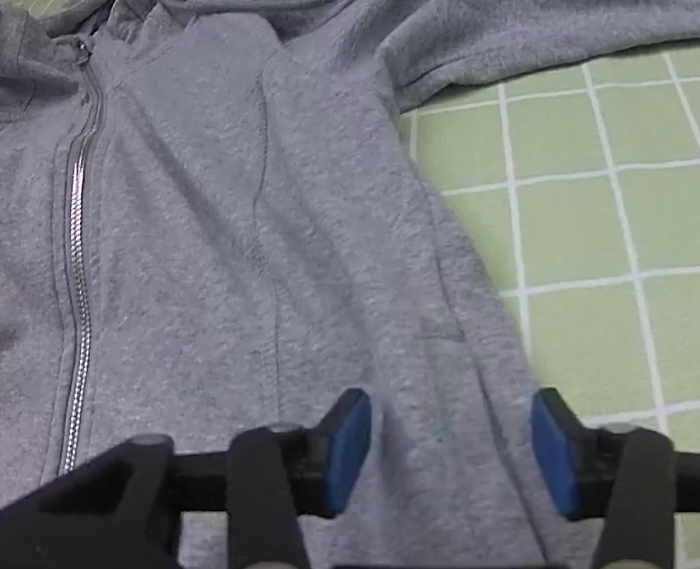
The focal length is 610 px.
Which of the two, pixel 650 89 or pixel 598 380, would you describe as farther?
pixel 650 89

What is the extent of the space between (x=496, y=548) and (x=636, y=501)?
0.070m

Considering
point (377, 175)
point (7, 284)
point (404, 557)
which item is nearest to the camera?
point (404, 557)

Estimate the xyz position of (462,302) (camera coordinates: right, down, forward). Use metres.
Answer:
(0.031, 0.005, 0.166)

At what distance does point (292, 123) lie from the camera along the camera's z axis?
0.243 meters

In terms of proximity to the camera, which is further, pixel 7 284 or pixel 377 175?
pixel 7 284

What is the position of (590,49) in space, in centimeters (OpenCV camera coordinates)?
(10.3, -10.3, 23.9)

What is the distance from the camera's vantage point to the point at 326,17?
298 millimetres

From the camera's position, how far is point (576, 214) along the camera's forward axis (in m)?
0.204

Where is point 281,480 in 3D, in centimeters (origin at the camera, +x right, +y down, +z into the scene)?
(-1.0, 2.6, 8.0)

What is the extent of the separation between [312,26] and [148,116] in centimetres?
9.6

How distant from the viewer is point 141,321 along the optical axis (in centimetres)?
21.7

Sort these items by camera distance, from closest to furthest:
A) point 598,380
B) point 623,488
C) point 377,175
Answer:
1. point 623,488
2. point 598,380
3. point 377,175

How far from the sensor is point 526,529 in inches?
5.14

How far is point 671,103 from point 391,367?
161mm

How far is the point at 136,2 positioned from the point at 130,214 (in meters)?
0.199

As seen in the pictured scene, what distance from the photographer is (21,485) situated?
19.1cm

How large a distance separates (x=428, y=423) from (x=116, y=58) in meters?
0.318

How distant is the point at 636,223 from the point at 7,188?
28.9 centimetres

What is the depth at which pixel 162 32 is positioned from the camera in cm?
34.9

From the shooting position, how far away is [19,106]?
0.337 m

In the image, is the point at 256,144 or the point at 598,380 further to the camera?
the point at 256,144

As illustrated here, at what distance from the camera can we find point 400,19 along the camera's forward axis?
0.283 metres
